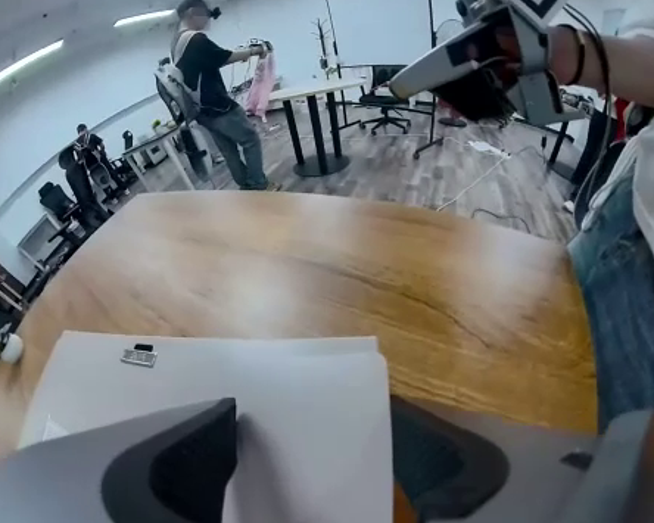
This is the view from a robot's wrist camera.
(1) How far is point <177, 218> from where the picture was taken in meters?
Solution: 0.368 m
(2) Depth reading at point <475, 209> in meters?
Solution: 1.440 m
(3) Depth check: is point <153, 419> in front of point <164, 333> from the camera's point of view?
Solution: yes
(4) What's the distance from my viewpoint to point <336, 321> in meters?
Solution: 0.185 m
